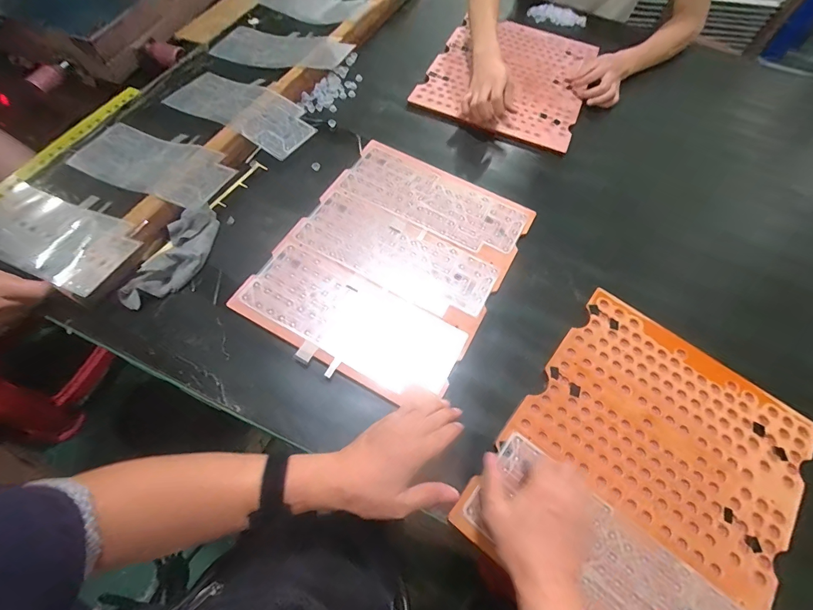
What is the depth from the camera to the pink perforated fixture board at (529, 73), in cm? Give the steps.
Opposite edges: (432, 61), (581, 108)
Physical size parallel to the image plane ≈ 33.7 cm
Size in pixels = √((581 − 432)² + (108 − 61)²) = 156 px
Focal length ≈ 380 px
Depth = focal length × physical size / size in pixels = 380 × 33.7 / 156 = 82.1 cm
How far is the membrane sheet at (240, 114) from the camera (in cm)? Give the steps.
Opposite edges: (187, 84), (306, 141)
Physical size parallel to the image plane ≈ 25.5 cm
Size in pixels = √((306 − 187)² + (141 − 84)²) = 132 px
Depth = focal length × physical size / size in pixels = 380 × 25.5 / 132 = 73.4 cm
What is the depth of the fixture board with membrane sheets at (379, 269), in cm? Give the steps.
Opposite edges: (432, 167), (326, 376)
Physical size parallel to the image plane ≈ 35.0 cm
Size in pixels = √((432 − 326)² + (376 − 167)²) = 234 px
Depth = focal length × physical size / size in pixels = 380 × 35.0 / 234 = 56.8 cm
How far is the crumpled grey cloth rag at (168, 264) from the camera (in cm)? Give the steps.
Opposite edges: (208, 205), (129, 309)
Physical size parallel to the image plane ≈ 19.5 cm
Size in pixels = √((208 − 129)² + (309 − 205)²) = 131 px
Depth = focal length × physical size / size in pixels = 380 × 19.5 / 131 = 56.6 cm
